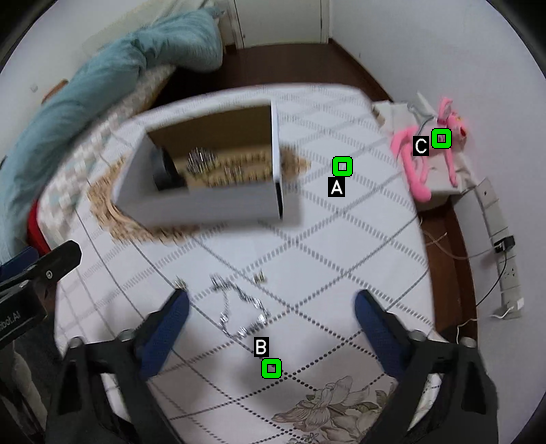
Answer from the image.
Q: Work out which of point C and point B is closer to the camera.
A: Point B.
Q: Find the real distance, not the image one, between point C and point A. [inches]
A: 22.6 in.
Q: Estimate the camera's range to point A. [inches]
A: 9.9 in.
